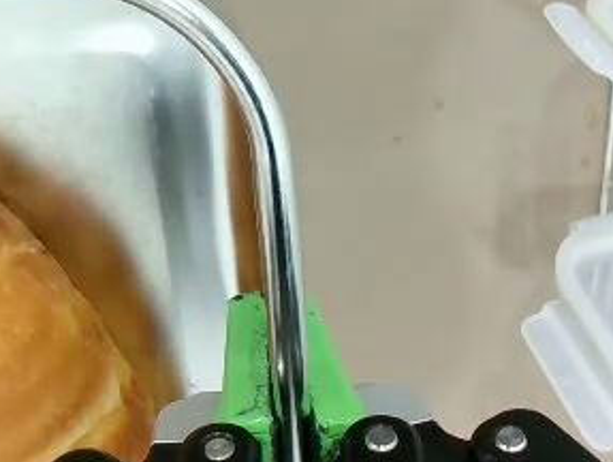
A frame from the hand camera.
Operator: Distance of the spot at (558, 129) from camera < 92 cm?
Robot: yes
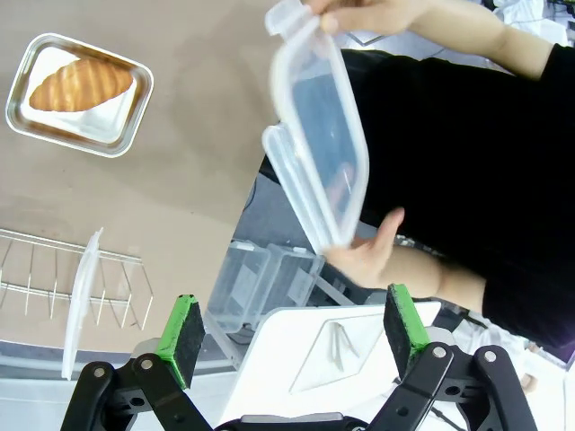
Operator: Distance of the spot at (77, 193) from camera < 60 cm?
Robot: yes
